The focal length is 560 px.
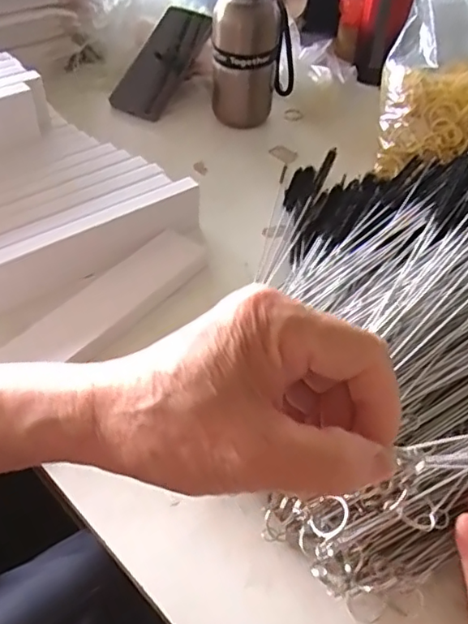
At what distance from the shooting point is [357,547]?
13.32 inches

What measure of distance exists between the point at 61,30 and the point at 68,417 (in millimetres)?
665

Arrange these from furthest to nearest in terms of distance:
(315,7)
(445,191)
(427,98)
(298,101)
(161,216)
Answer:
1. (315,7)
2. (298,101)
3. (427,98)
4. (161,216)
5. (445,191)

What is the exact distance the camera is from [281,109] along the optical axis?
0.714 metres

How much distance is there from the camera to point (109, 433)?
0.209 meters

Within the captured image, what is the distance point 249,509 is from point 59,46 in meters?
0.654

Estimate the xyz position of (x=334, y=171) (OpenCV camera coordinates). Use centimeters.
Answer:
(10.5, -14.6, 59.1)

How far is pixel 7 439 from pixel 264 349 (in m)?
0.109

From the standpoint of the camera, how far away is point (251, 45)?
2.036ft

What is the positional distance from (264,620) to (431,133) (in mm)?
496

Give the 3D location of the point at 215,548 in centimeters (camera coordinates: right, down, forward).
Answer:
(-1.2, 15.2, 35.7)

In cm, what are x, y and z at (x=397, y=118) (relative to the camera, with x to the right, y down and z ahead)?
(17.8, -21.1, 62.5)

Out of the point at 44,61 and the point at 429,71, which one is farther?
the point at 44,61

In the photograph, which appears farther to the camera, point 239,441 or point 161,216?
point 161,216

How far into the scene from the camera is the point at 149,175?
54.0cm

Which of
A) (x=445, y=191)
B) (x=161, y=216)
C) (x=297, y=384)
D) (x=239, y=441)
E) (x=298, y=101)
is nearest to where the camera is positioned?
(x=239, y=441)

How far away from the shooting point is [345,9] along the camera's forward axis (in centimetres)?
78.4

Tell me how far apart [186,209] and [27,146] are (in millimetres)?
179

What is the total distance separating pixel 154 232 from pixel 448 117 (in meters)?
0.333

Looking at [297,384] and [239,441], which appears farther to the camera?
[297,384]

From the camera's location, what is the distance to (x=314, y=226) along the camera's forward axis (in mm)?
531

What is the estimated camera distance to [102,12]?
2.544 feet

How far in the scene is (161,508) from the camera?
14.56 inches
